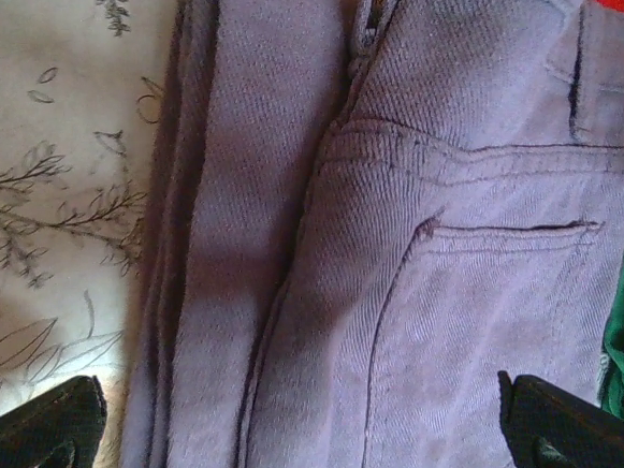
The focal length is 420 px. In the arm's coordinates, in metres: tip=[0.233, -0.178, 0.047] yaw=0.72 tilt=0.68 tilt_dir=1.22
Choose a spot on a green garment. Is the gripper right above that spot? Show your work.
Green garment: pixel (620, 384)
Where the gripper would land: (252, 362)
Error right in the image ~ 0.300 m
Error up in the image ~ -0.094 m
Image right, in the arm's axes = (cos(yaw), sin(yaw)) = (cos(0.72), sin(0.72)) = (0.752, 0.659)
Image up, in the arm's axes = (-sin(yaw), cos(yaw)) = (-0.659, 0.752)
Move = error right * image right + error up * image up = 0.300 * (0.752, 0.659) + (-0.094) * (-0.659, 0.752) = (0.288, 0.127) m
New position = tip + move = (0.233, -0.178) + (0.288, 0.127) = (0.521, -0.051) m
Distance to move = sqrt(0.288**2 + 0.127**2) = 0.315 m
Lined up (within 0.02 m)? 0.315 >= 0.02, so no
